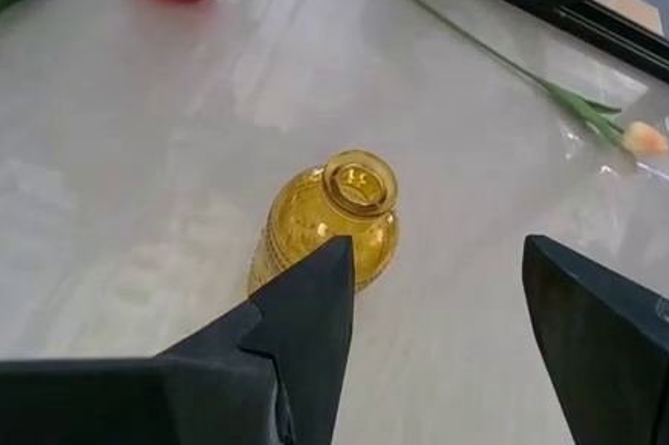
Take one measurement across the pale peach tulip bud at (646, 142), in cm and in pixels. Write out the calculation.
True size: about 4.9 cm
Edges: (624, 131), (665, 152)
Apparent size = sqrt((665 - 624)^2 + (152 - 131)^2) = 46 px
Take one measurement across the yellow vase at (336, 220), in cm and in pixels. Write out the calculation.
True size: about 6.3 cm
Edges: (267, 222), (397, 220)
Apparent size = sqrt((397 - 267)^2 + (222 - 220)^2) = 130 px
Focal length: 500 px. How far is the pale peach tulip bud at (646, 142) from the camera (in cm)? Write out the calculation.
Distance = focal length * true size / apparent size = 500 * 4.9 / 46 = 53.3 cm
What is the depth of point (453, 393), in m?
0.316
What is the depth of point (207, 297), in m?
0.290
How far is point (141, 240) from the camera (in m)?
0.292
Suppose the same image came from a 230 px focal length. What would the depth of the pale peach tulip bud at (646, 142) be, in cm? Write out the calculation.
Distance = focal length * true size / apparent size = 230 * 4.9 / 46 = 24.5 cm
